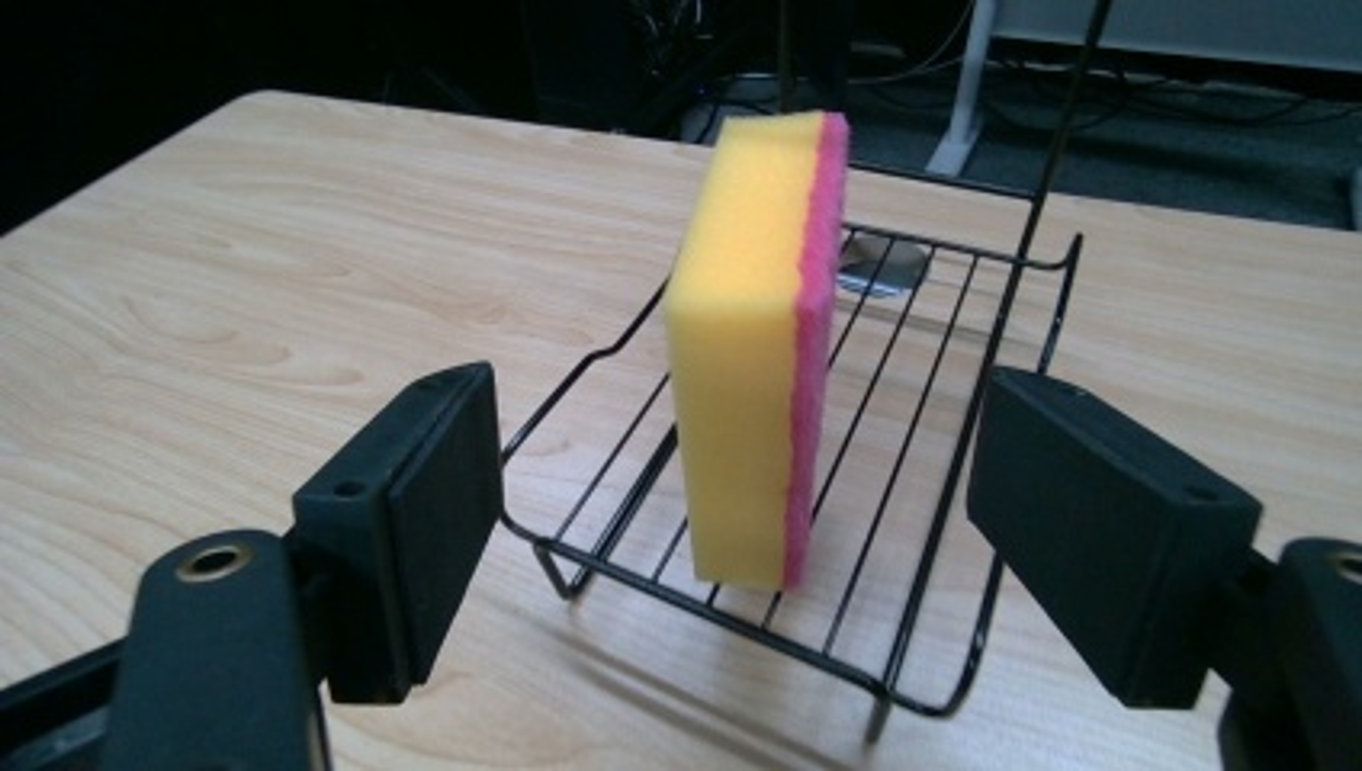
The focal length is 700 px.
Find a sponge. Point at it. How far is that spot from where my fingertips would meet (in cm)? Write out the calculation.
Where the fingertips would meet: pixel (735, 425), depth ≈ 11.2 cm
Sponge: pixel (750, 290), depth ≈ 12.4 cm
Forward = object depth - fingertip depth = 12.4 - 11.2 = 1.2 cm
Right of the fingertips ≈ 0.4 cm
Down from the fingertips ≈ -2.3 cm
Straight-line distance = √(forward² + right² + down²) = √(1.2² + 0.4² + (-2.3)²) = 2.6 cm
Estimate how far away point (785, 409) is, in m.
0.14
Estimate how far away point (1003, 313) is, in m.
0.30
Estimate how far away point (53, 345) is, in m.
0.38
